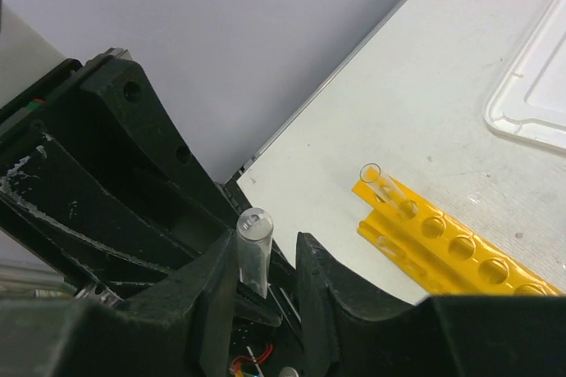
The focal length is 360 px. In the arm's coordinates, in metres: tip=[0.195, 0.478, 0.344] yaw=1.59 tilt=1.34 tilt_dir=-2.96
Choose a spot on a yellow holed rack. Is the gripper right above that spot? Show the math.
Yellow holed rack: pixel (449, 259)
Going straight down, the gripper lands at: (436, 307)
Offset right in the picture ≈ 0.036 m
Offset up in the picture ≈ 0.032 m
Picture right, in the arm's axes = (cos(yaw), sin(yaw)) = (cos(1.59), sin(1.59)) = (-0.019, 1.000)
Picture up, in the arm's axes = (-sin(yaw), cos(yaw)) = (-1.000, -0.019)
Move = offset right × picture right + offset up × picture up = 0.036 × (-0.019, 1.000) + 0.032 × (-1.000, -0.019) = (-0.033, 0.035) m
New position = tip + move = (0.195, 0.478) + (-0.033, 0.035) = (0.162, 0.513) m
Length of the move = √((-0.033)² + 0.035²) = 0.048 m
Lined up (within 0.02 m)? 0.048 ≥ 0.02, so no
